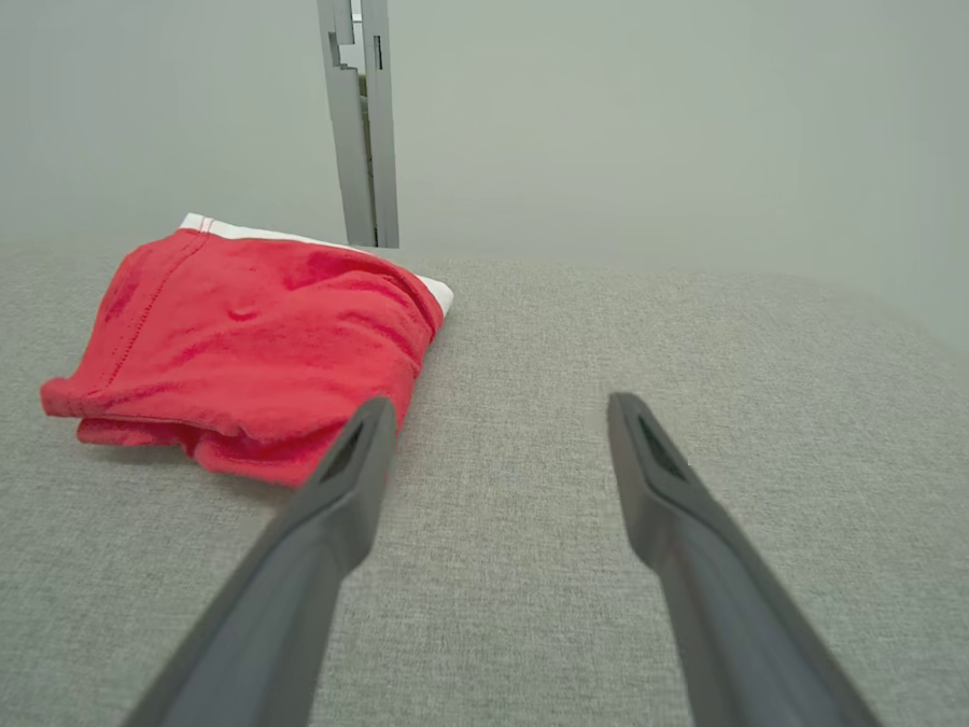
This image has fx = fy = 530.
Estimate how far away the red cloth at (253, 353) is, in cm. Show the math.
Physical span ≈ 15.3 cm
Endpoints: (97, 318), (412, 389)
Apparent span = √((412 − 97)² + (389 − 318)²) = 323 px
Depth = focal length × physical span ÷ apparent span = 530 × 15.3 ÷ 323 = 25.1 cm
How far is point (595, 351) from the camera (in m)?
0.323
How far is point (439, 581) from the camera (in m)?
0.200
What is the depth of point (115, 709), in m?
0.162
